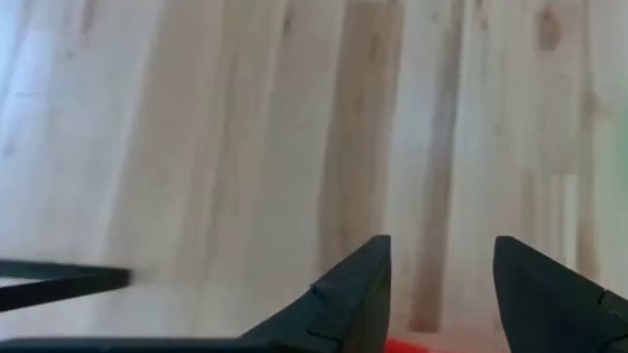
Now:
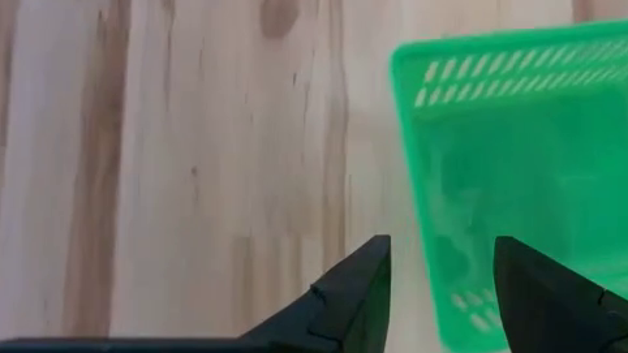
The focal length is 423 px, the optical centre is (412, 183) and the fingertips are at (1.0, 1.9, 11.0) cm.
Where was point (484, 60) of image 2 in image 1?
out of view
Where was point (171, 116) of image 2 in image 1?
[486, 93]
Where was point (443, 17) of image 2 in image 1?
out of view
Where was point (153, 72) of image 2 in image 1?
[475, 66]
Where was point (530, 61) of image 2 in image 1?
out of view
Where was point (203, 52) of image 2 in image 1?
[504, 55]
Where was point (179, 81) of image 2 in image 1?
[490, 72]
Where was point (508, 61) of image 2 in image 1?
out of view
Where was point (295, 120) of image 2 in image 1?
[562, 101]
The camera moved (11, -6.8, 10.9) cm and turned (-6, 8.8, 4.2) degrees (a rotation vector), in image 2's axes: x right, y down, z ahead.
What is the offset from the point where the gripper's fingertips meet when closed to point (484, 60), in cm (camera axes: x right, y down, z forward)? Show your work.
Same point in image 1: out of view, so can't triangulate
Depth by eye: about 16.8 cm
Right of the camera = (x - centre x) * depth / focal length = (484 - 412) * 16.8 / 423 = 2.9 cm
Down from the camera = (y - centre y) * depth / focal length = (60 - 183) * 16.8 / 423 = -4.9 cm
Offset = (right, down, depth) - fingertips = (2.9, -4.9, 16.8) - (1.0, 1.9, 11.0) = (1.9, -6.8, 5.8) cm
Is that point where the fingertips would close? no
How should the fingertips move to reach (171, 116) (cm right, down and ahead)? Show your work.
Same point in image 1: (486, 93)
Lens distortion: small
Without the rotation = (486, 93) rotated by (6, -8.8, -4.2) degrees = (413, 44)
Shift in x = 413 - 171 = 242 px
Pixels from centre = 413 - 412 = 1 px
Depth = (focal length * move right - pixels from centre * move ahead) / shift = (423 * 11 - 1 * 10.9) / 242 = (4653 - 10.9) / 242 = 4642.1 / 242 = 19.2 cm
Right of the camera = (x - centre x) * depth / focal length = (171 - 412) * 19.2 / 423 = -10.9 cm
Down from the camera = (y - centre y) * depth / focal length = (116 - 183) * 19.2 / 423 = -3.0 cm
Offset = (right, down, depth) - fingertips = (-10.9, -3.0, 19.2) - (1.0, 1.9, 11.0) = (-11.9, -4.9, 8.2) cm
Is that point where the fingertips would close? no
